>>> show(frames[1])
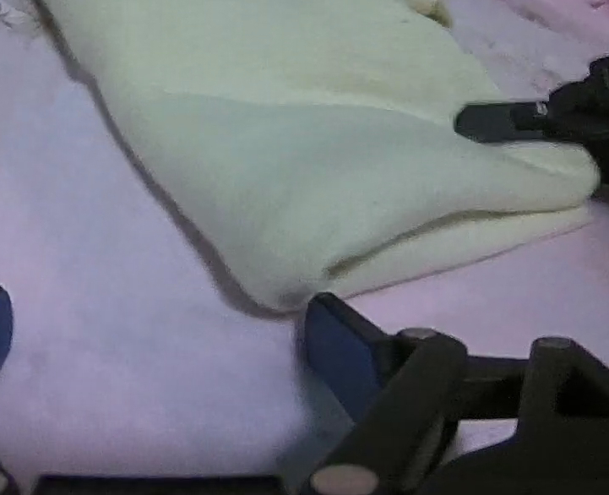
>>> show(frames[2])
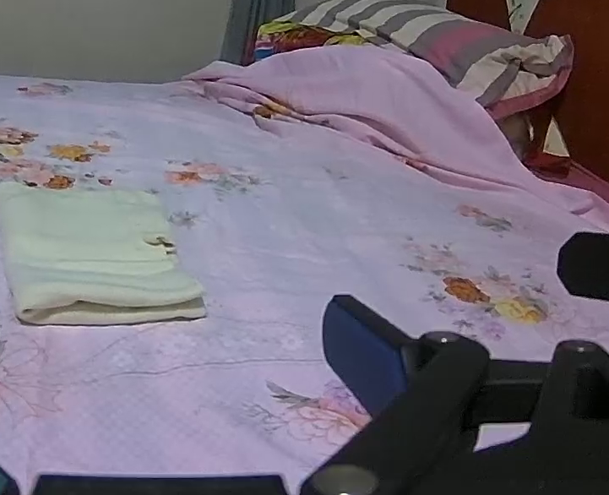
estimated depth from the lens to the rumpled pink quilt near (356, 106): 1203 mm.
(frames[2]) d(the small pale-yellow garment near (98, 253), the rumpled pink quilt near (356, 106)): 709 mm.
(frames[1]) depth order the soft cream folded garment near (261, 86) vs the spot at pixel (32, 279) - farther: The soft cream folded garment near (261, 86).
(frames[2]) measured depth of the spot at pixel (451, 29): 1290 mm.
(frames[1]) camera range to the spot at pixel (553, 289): 201 mm.
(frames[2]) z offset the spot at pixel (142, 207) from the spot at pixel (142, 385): 264 mm.
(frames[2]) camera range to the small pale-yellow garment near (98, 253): 634 mm.
